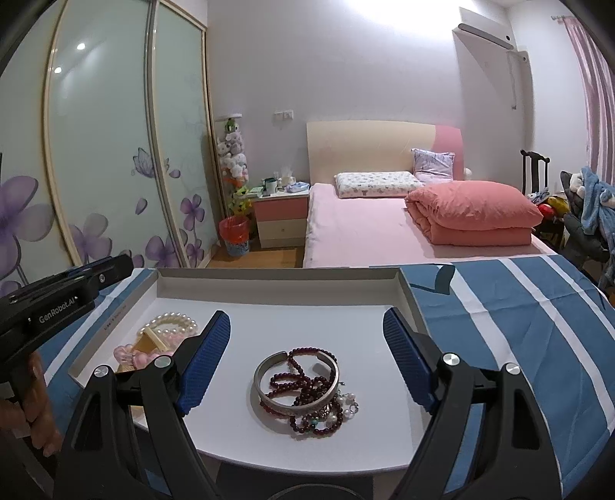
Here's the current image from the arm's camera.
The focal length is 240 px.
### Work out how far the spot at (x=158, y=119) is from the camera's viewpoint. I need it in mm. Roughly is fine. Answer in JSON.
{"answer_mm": 1123}

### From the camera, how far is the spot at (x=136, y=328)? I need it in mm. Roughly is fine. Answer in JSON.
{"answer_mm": 229}

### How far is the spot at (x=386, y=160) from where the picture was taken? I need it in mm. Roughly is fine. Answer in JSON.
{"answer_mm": 1897}

